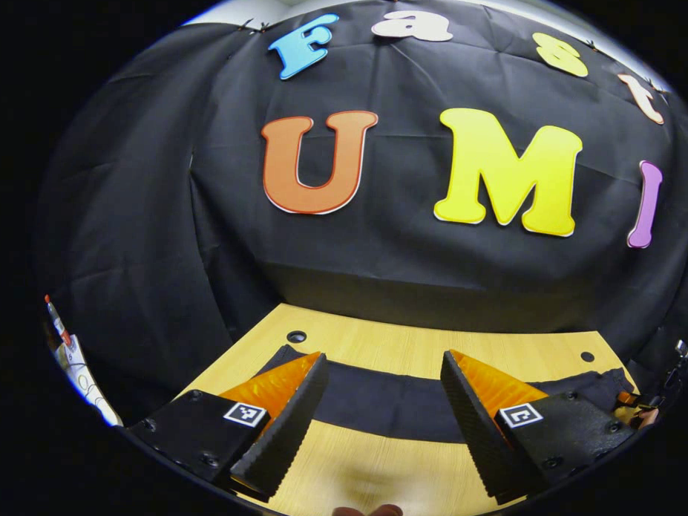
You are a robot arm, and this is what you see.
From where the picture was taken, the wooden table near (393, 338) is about 57.9 cm away.
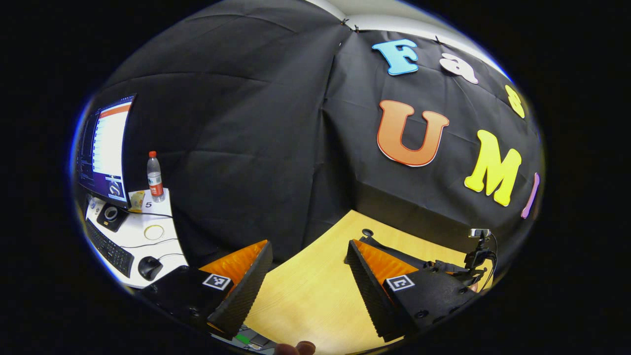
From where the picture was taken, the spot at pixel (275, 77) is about 50.7 cm away.
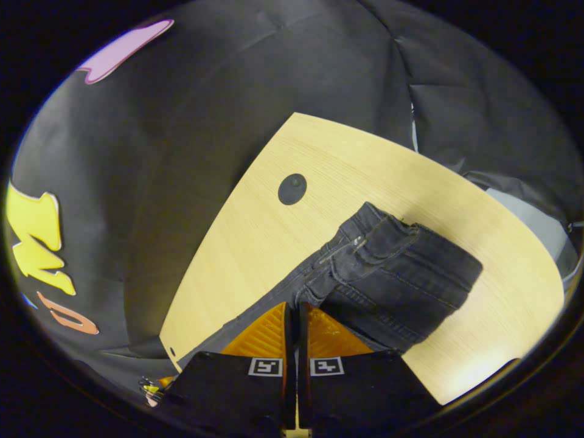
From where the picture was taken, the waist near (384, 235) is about 18.6 cm away.
